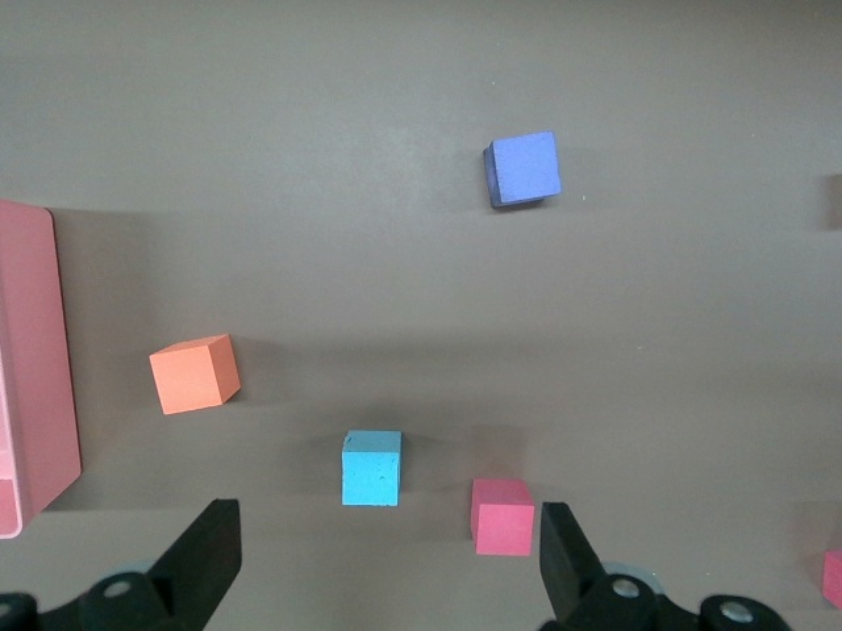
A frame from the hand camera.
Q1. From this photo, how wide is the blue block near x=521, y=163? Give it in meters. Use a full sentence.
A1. The blue block near x=521, y=163 has a width of 0.067 meters.

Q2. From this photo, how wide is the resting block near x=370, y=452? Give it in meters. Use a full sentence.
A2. The resting block near x=370, y=452 has a width of 0.057 meters.

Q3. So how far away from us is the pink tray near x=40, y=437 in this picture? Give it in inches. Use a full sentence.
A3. The range from the camera to the pink tray near x=40, y=437 is 19.5 inches.

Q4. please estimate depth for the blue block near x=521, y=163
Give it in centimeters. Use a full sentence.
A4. The blue block near x=521, y=163 appears at a camera distance of 47.8 centimeters.

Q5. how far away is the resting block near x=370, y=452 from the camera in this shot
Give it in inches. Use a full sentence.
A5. The distance from the camera to the resting block near x=370, y=452 is 20.2 inches.

